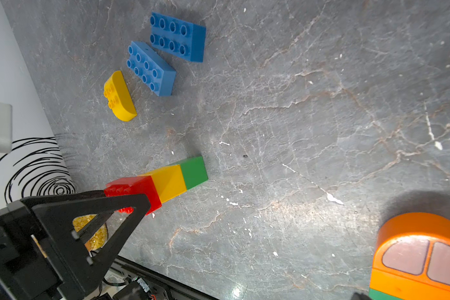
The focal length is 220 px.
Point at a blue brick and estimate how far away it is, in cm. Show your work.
Position in the image: (150, 67)
Opposite edges: (141, 79), (161, 57)
Span in the image = √((161 - 141)² + (79 - 57)²) = 30 px
Real span ≈ 3.5 cm
Distance from the camera = focal length · real span / span in the image = 220 · 3.5 / 30 = 25.7 cm
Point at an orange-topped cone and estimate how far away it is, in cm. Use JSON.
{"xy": [426, 274], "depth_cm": 15.5}
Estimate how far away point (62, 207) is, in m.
0.15
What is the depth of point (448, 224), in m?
0.16
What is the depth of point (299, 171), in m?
0.22
